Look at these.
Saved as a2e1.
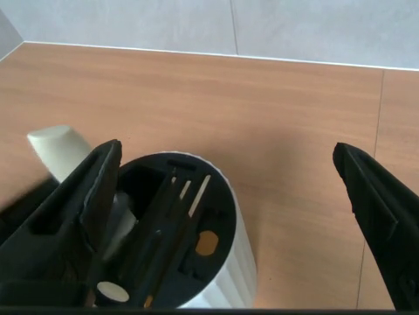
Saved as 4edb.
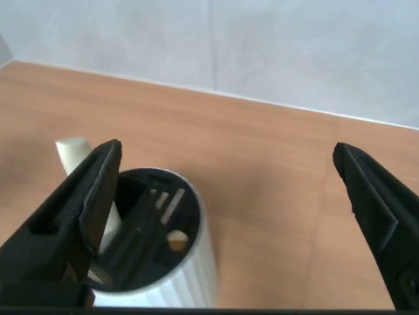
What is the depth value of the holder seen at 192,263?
10.8 inches.
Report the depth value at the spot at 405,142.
24.6 inches.
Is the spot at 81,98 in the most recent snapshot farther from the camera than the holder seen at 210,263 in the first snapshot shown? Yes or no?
Yes.
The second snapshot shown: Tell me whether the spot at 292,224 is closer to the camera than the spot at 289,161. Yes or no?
Yes.
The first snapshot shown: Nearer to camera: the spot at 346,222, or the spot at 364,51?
The spot at 346,222.
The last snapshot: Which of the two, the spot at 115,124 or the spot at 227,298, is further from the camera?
The spot at 115,124.
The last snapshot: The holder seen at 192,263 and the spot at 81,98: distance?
29.7 inches.
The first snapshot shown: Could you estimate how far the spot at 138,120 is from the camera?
25.9 inches.
